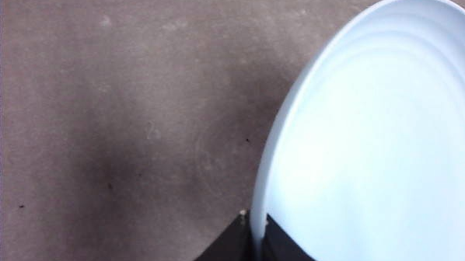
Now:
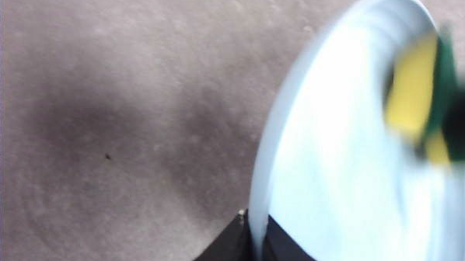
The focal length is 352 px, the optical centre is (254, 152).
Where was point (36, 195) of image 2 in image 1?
[206, 158]
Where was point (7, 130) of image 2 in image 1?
[190, 118]
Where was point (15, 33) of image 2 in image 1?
[194, 60]
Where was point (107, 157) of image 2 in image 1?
[247, 141]
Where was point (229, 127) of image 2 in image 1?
hidden
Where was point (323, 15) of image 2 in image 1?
hidden
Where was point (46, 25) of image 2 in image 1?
[212, 56]
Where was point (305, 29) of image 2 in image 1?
hidden
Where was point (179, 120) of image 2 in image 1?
hidden
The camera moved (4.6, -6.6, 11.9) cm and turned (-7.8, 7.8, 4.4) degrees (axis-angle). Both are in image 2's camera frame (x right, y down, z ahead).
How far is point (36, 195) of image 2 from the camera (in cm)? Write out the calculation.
In image 1: (206, 158)
Lens distortion: small
With the camera's turn undone = (206, 158) rotated by (7.8, -7.8, -4.4) degrees = (154, 115)
Disparity in x = 154 - 36 = 118 px
Pixels from centre = 154 - 254 = -100 px
Depth = (focal length · move right - pixels from centre · move ahead) / disparity = (352 · 4.6 - (-100) · 11.9) / 118 = (1619.2 - (-1190)) / 118 = 2809.2 / 118 = 23.8 cm
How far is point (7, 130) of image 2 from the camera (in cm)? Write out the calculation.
In image 1: (190, 118)
Lens distortion: small
With the camera's turn undone = (190, 118) rotated by (7.8, -7.8, -4.4) degrees = (132, 74)
Disparity in x = 132 - 7 = 125 px
Pixels from centre = 132 - 254 = -122 px
Depth = (focal length · move right - pixels from centre · move ahead) / disparity = (352 · 4.6 - (-122) · 11.9) / 125 = (1619.2 - (-1451.8)) / 125 = 3071 / 125 = 24.6 cm
